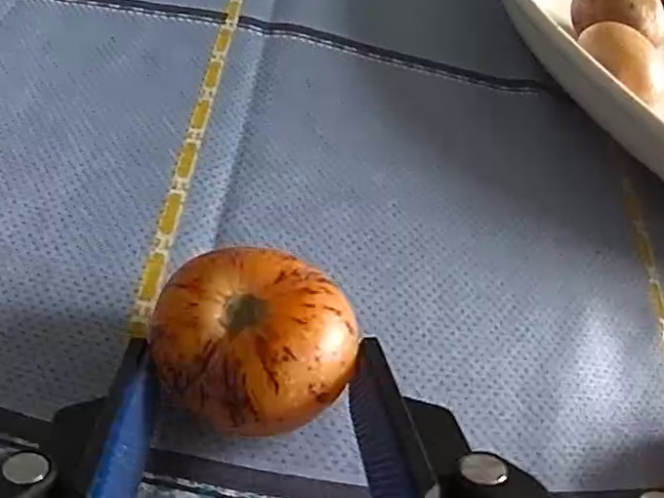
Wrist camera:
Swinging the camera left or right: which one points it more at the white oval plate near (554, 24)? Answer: right
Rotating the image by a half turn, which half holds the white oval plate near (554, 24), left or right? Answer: left
